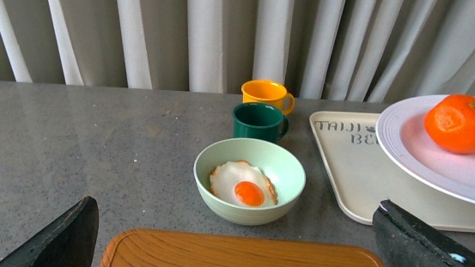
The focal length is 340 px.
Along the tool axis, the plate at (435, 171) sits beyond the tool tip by 27 centimeters.
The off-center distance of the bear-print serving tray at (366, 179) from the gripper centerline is 22 centimeters to the right.
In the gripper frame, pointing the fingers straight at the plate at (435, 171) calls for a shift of 29 centimeters to the right and 18 centimeters down.
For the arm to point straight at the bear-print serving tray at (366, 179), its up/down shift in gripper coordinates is 22 centimeters down.
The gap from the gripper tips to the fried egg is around 34 centimeters.
